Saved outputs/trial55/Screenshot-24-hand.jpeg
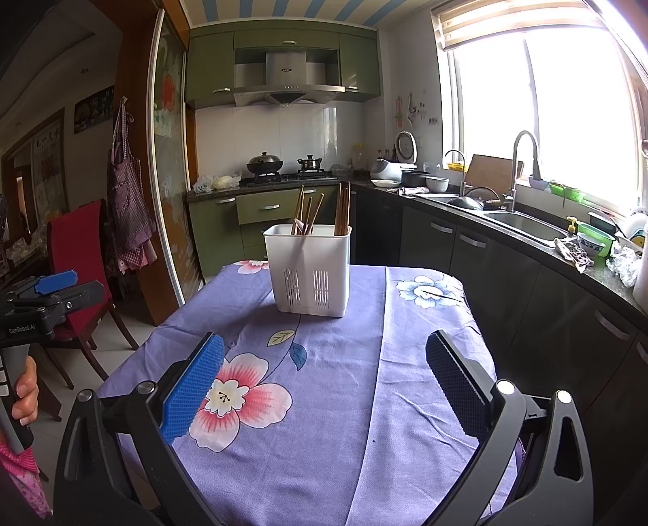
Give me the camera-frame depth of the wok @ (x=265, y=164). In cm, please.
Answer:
194 centimetres
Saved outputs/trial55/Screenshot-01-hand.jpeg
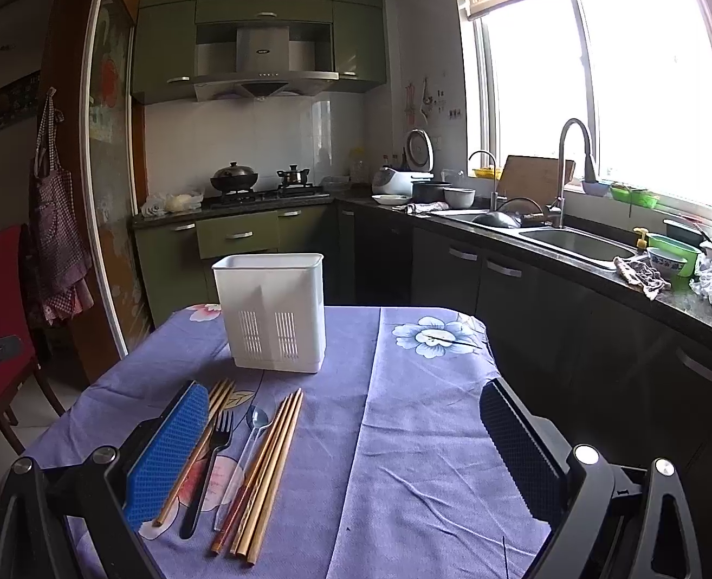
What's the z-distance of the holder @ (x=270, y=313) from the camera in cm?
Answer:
43 centimetres
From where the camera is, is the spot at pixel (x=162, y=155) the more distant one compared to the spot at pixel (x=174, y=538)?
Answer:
yes
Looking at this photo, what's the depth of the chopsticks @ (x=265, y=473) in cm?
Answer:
29 centimetres
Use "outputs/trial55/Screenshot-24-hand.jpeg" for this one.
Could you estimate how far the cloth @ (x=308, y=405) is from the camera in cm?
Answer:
29 centimetres
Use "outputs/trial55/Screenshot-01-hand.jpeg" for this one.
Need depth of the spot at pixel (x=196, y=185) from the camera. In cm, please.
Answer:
218 centimetres
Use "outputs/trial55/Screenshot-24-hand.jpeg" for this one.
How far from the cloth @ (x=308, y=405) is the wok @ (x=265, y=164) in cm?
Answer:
201 centimetres
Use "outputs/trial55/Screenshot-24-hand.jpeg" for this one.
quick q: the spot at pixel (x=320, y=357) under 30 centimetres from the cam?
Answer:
no
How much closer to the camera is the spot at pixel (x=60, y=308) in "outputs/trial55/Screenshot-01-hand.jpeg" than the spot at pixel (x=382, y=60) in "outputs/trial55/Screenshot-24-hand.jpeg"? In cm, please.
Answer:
63 centimetres
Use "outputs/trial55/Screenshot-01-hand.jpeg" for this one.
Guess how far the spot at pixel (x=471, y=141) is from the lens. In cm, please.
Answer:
167 centimetres
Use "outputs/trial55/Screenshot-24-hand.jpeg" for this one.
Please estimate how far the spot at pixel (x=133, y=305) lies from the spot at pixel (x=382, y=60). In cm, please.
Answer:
322 centimetres
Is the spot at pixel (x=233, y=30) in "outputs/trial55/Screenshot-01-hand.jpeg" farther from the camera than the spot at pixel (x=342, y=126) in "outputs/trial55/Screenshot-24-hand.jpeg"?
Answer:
no
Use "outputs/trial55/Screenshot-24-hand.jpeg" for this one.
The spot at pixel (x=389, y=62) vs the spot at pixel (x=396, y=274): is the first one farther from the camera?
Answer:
yes
